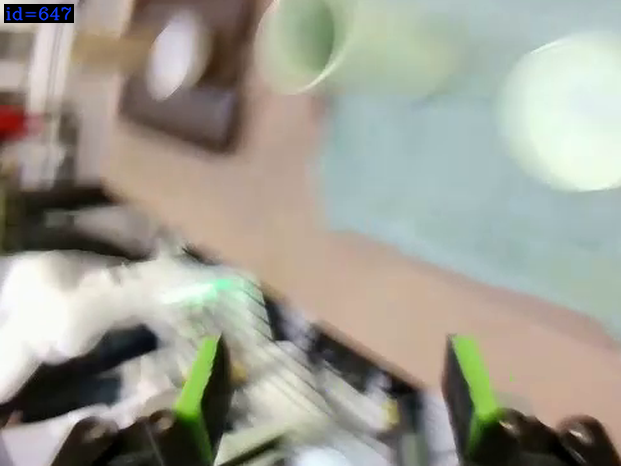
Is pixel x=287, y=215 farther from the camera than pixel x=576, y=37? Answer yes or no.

yes

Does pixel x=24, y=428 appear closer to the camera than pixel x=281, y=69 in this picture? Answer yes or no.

no

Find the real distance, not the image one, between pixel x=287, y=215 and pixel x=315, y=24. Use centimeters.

Pixel x=287, y=215 and pixel x=315, y=24 are 28.9 centimetres apart.

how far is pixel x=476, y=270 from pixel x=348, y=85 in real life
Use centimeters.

distance from pixel x=348, y=85 to pixel x=476, y=270 is roughly 19.9 centimetres

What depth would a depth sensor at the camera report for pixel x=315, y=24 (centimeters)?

Pixel x=315, y=24 lies at roughly 36.5 centimetres from the camera.

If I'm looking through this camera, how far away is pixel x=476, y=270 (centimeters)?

From the lens, pixel x=476, y=270 is about 39.9 centimetres away.

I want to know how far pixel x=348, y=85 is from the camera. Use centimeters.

Relative to the camera, pixel x=348, y=85 sits at a depth of 34.0 centimetres.

